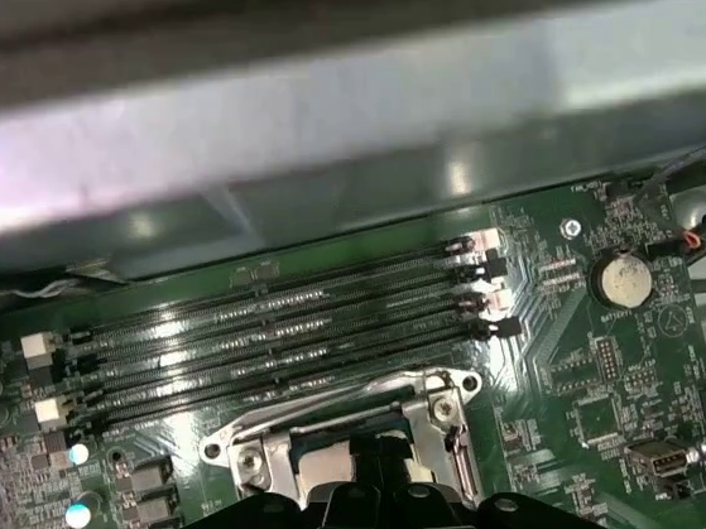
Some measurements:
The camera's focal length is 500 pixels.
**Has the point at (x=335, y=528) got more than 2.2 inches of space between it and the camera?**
Yep.

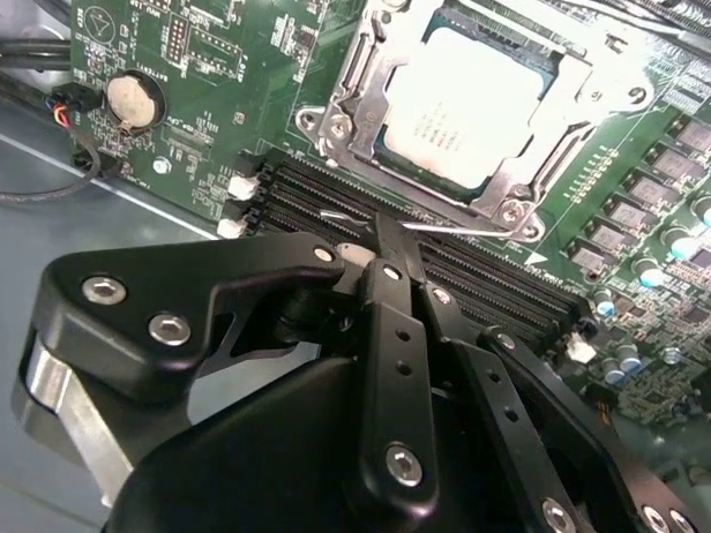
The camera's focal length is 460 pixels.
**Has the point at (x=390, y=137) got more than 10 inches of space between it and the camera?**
Nope.

